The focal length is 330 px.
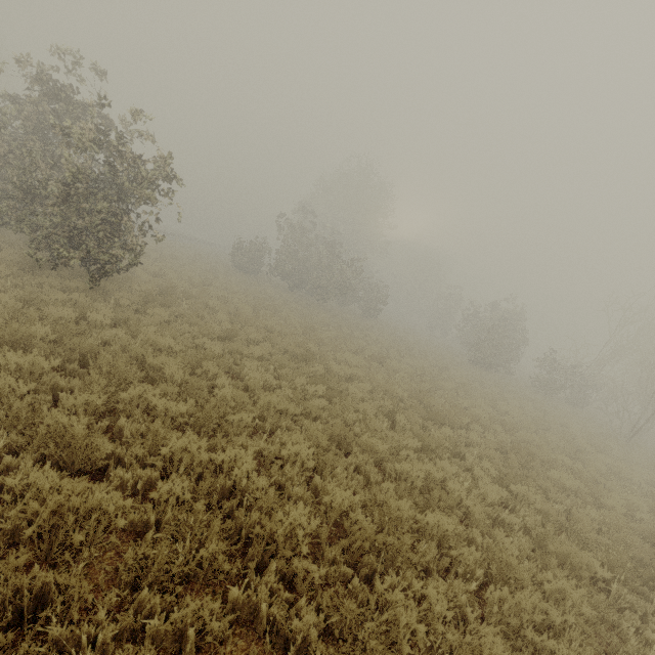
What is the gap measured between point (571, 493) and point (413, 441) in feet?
17.6

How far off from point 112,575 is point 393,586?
330 cm

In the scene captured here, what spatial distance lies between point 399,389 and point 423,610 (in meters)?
8.26

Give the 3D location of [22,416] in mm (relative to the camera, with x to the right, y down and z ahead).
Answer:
(-4183, 1212, 4484)

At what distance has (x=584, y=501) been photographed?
8812 mm

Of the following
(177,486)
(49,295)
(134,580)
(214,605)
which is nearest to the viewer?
(214,605)

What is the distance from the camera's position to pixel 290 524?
4586 mm

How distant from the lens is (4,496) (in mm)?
3402

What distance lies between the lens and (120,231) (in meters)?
10.4

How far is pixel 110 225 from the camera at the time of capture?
34.7 feet

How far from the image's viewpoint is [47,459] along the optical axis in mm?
4117

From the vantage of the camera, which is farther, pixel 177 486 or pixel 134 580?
pixel 177 486

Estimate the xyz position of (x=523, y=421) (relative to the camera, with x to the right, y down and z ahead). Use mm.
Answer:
(8495, 4059, 14195)

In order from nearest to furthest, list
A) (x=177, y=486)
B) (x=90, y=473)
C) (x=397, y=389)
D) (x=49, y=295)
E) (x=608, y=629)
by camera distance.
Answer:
(x=177, y=486), (x=90, y=473), (x=608, y=629), (x=49, y=295), (x=397, y=389)

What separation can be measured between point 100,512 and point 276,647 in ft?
7.50

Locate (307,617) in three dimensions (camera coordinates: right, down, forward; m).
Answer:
(-0.20, 2.89, 3.27)

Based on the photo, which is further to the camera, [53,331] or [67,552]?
[53,331]

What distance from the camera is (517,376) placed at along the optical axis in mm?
32625

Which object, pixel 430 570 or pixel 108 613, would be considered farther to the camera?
pixel 430 570

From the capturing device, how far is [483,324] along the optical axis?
91.6 feet

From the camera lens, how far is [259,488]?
4.54 metres

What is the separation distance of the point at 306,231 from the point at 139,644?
94.3 feet

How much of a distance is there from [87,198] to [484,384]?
21536 mm
